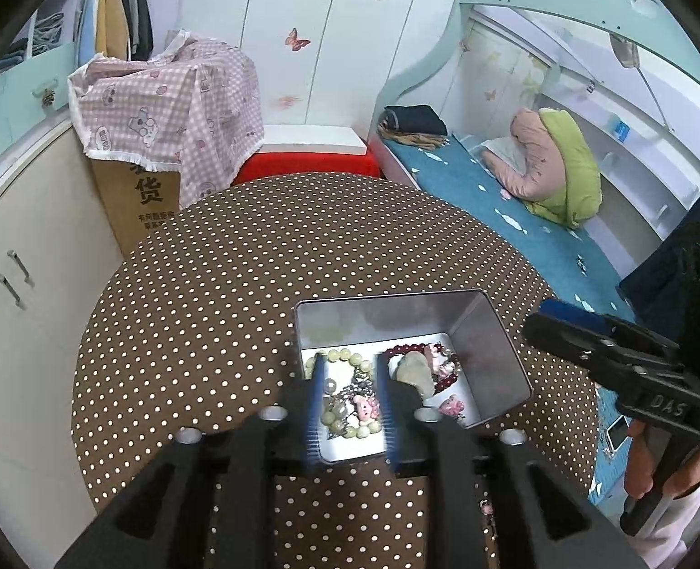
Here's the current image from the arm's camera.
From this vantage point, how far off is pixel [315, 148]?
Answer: about 123.0 cm
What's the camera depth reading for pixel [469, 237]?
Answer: about 37.1 cm
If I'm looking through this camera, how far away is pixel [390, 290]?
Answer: about 27.9 cm
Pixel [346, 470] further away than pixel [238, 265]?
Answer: no
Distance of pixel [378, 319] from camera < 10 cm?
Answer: no
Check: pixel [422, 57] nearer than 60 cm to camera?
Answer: no
